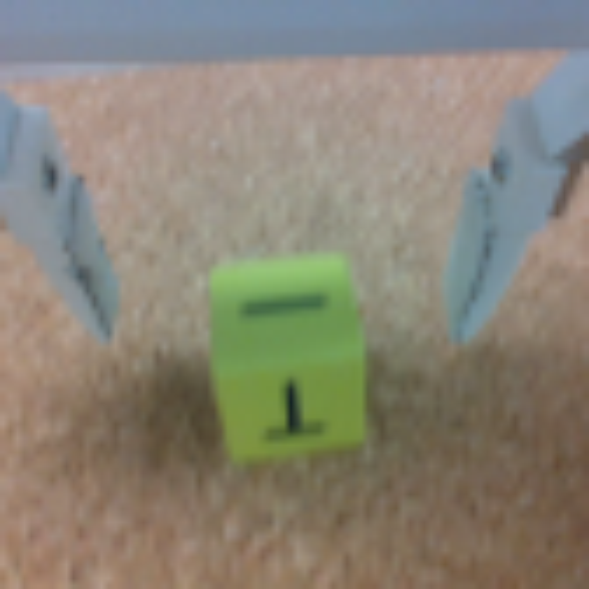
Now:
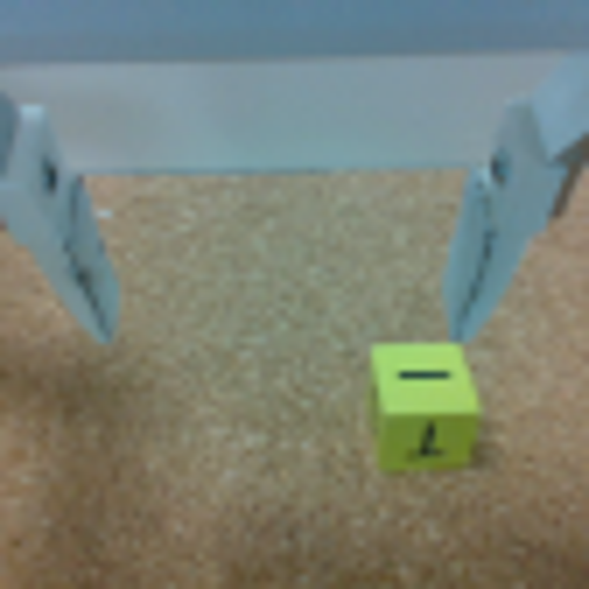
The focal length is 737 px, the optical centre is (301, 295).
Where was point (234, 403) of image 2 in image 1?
[37, 371]
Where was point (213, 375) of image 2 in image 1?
[15, 334]
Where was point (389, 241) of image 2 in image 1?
[289, 146]
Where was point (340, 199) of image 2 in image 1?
[230, 100]
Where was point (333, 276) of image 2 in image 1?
[207, 194]
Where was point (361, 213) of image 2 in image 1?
[256, 115]
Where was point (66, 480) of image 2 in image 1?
out of view
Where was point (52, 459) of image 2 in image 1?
out of view
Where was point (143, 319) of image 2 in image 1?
out of view
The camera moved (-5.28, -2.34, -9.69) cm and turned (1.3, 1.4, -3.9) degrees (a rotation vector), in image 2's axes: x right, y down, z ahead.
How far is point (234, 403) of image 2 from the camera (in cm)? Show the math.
Same point in image 1: (37, 371)
Lens distortion: small
With the camera's turn undone = (37, 371) rotated by (-1.3, -1.4, 3.9) degrees = (11, 370)
Disparity in x = 11 - 234 = -223 px
Pixels from centre = 11 - 301 = -290 px
Depth = (focal length * move right - pixels from centre * move ahead) / disparity = (737 * (-5.28) - (-290) * (-9.69)) / (-223) = (-3891.36 - 2810.1) / (-223) = -6701.46 / (-223) = 30.1 cm
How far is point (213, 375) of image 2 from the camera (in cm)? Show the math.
Same point in image 1: (15, 334)
Lens distortion: small
With the camera's turn undone = (15, 334) rotated by (-1.3, -1.4, 3.9) degrees = (-9, 331)
Disparity in x = -9 - 213 = -222 px
Pixels from centre = -9 - 301 = -310 px
Depth = (focal length * move right - pixels from centre * move ahead) / disparity = (737 * (-5.28) - (-310) * (-9.69)) / (-222) = (-3891.36 - 3003.9) / (-222) = -6895.26 / (-222) = 31.1 cm
